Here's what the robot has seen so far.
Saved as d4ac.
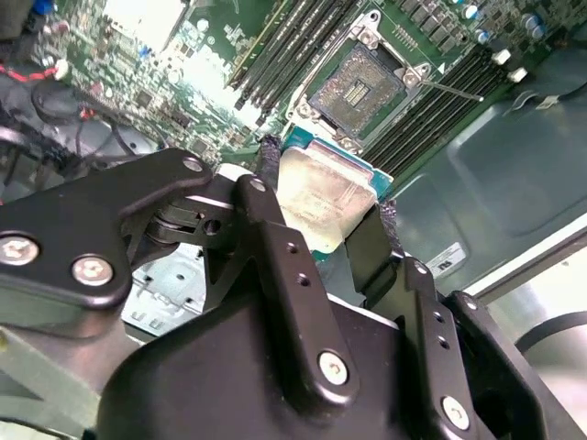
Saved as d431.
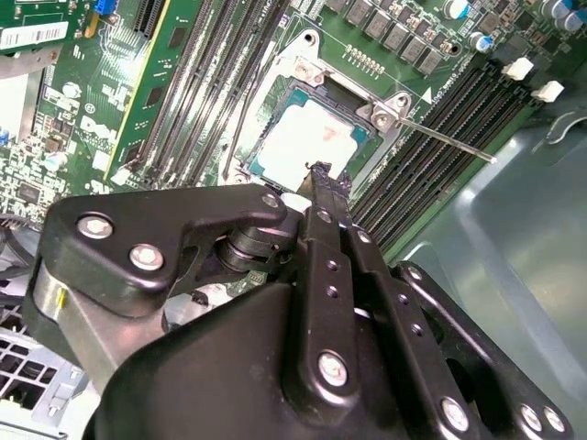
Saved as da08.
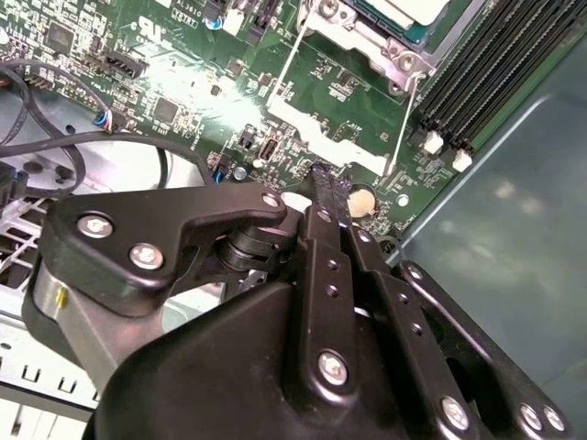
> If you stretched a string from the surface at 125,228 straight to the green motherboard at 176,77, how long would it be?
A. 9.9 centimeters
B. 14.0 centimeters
B. 14.0 centimeters
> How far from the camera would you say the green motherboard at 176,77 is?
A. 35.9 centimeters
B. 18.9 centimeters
B. 18.9 centimeters
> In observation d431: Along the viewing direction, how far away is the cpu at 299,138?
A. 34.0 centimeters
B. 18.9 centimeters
B. 18.9 centimeters
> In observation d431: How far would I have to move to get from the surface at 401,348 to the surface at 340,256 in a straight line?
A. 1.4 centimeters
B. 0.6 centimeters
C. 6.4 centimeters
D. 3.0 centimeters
D. 3.0 centimeters
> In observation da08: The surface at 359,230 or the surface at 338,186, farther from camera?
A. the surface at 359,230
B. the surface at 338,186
B. the surface at 338,186
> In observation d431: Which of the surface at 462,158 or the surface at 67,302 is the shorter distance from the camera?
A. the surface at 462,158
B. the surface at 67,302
B. the surface at 67,302
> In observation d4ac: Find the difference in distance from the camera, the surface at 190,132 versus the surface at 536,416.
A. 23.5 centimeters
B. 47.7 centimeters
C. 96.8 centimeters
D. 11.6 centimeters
A. 23.5 centimeters
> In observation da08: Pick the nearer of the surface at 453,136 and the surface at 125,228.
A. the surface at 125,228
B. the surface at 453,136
A. the surface at 125,228
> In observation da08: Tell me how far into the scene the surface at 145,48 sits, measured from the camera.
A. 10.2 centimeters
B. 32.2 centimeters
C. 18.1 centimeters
C. 18.1 centimeters
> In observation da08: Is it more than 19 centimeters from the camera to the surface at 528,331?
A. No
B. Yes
A. No
